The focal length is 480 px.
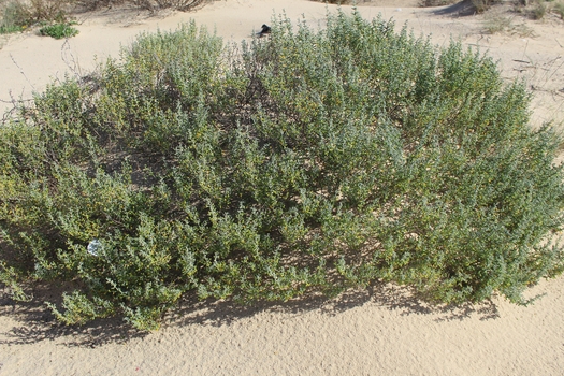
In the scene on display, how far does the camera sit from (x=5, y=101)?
5.99 m

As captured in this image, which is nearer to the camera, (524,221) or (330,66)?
(524,221)

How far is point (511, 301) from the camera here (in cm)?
334

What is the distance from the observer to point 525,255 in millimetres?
3345

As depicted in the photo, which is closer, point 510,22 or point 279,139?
point 279,139

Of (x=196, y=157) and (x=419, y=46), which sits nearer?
(x=196, y=157)

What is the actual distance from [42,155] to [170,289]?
2.20 meters

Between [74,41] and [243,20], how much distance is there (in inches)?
128

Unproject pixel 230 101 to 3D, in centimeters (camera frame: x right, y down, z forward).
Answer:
(-51, -85, 473)

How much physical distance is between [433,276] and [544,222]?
3.39ft

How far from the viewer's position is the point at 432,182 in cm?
373

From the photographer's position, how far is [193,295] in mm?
3607

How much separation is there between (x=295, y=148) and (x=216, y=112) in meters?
1.14

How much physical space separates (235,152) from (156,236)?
0.96 meters

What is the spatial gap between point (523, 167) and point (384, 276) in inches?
64.9

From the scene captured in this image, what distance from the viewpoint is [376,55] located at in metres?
4.97

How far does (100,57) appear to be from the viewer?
7592mm

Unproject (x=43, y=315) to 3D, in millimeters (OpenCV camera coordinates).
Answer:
(-1818, 970, 3614)

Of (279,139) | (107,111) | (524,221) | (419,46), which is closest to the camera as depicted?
(524,221)

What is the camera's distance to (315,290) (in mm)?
3585

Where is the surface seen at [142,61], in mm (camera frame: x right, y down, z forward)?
(-1587, -1434, 5381)

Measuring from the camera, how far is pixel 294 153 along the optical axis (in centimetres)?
385

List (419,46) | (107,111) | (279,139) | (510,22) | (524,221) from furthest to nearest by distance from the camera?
(510,22), (419,46), (107,111), (279,139), (524,221)
